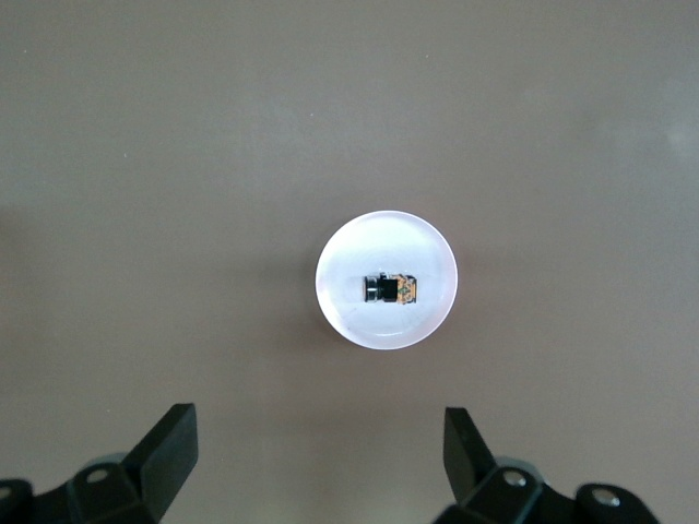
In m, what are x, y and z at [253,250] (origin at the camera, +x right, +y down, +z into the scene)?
(-0.129, -0.018, 0.556)

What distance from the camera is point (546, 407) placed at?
1.991 ft

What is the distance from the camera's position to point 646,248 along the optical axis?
0.575 metres

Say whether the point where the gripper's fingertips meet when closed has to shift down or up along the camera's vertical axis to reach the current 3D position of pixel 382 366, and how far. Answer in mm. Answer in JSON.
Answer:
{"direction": "down", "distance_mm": 83}

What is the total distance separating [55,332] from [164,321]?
5.80 inches

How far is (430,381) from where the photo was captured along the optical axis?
0.594 metres

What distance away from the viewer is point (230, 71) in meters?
0.520

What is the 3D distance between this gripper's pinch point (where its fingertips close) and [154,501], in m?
0.065

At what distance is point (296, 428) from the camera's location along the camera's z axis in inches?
23.52

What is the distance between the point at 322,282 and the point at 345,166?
152mm

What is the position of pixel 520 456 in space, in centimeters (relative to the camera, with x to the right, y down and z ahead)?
(24.7, 28.4, 61.7)

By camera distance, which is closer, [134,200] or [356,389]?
[134,200]

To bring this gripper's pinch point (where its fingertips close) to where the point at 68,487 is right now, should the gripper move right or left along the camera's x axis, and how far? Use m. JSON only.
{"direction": "left", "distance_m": 0.060}

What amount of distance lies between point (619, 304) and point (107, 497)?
65.1 centimetres

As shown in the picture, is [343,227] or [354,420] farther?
[354,420]

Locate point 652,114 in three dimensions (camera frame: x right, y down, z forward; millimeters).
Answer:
(392, -196, 547)

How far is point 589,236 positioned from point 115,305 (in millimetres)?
644

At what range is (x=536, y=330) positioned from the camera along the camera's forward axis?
0.588 meters

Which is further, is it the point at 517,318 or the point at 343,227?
the point at 517,318

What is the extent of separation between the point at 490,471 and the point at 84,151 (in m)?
0.593

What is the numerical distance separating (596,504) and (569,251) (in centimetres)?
54.0

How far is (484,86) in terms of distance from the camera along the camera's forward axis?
0.534 meters

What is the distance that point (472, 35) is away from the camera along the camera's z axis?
0.524m

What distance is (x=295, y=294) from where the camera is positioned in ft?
1.861

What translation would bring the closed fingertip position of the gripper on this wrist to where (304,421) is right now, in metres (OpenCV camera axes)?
(-0.057, 0.164, 0.432)
